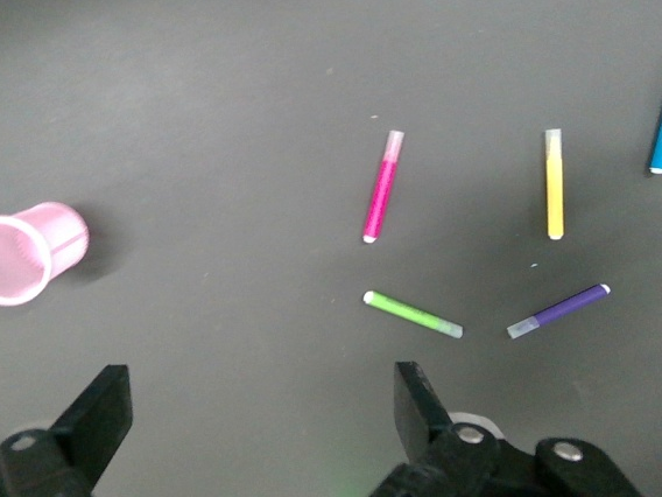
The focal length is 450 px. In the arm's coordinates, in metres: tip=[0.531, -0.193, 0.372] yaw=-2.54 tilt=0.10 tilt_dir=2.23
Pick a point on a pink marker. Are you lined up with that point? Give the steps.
Pink marker: pixel (382, 187)
Going straight down, the gripper lands at: (282, 215)
Offset right in the image ≈ 0.118 m
Offset up in the image ≈ 0.033 m
Image right, in the arm's axes = (cos(yaw), sin(yaw)) = (cos(-2.54), sin(-2.54)) = (-0.824, -0.566)
Image up, in the arm's axes = (-sin(yaw), cos(yaw)) = (0.566, -0.824)
Move = offset right * image right + offset up * image up = 0.118 * (-0.824, -0.566) + 0.033 * (0.566, -0.824) = (-0.079, -0.094) m
Goal = tip + move = (0.531, -0.193) + (-0.079, -0.094) = (0.452, -0.287) m
Distance to move = sqrt((-0.079)^2 + (-0.094)^2) = 0.123 m
Lined up (within 0.02 m)? 0.123 >= 0.02, so no
